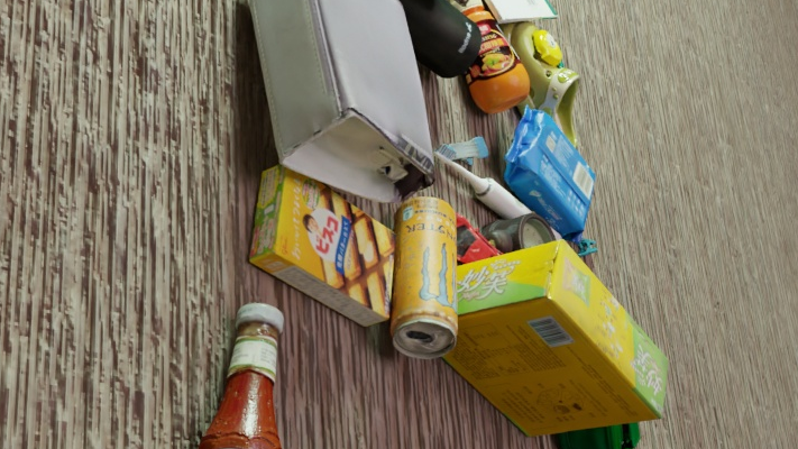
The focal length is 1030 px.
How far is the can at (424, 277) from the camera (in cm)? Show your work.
Opposite edges: (424, 196), (424, 358)
Actual size across the view ≈ 14.5 cm
Size in pixels = 358 - 196 = 162 px
Depth = focal length * actual size / size in pixels = 1030 * 14.5 / 162 = 92.2 cm
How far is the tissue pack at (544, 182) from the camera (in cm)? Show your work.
Opposite edges: (527, 108), (578, 241)
Actual size across the view ≈ 16.5 cm
Size in pixels = sqrt((578 - 527)^2 + (241 - 108)^2) = 142 px
Depth = focal length * actual size / size in pixels = 1030 * 16.5 / 142 = 119.7 cm
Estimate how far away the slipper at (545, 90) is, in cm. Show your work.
Opposite edges: (532, 22), (571, 142)
Actual size across the view ≈ 15.2 cm
Size in pixels = sqrt((571 - 532)^2 + (142 - 22)^2) = 126 px
Depth = focal length * actual size / size in pixels = 1030 * 15.2 / 126 = 124.3 cm
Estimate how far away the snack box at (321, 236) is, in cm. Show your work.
Opposite edges: (255, 207), (392, 284)
Actual size across the view ≈ 13.0 cm
Size in pixels = sqrt((392 - 255)^2 + (284 - 207)^2) = 157 px
Depth = focal length * actual size / size in pixels = 1030 * 13.0 / 157 = 85.3 cm
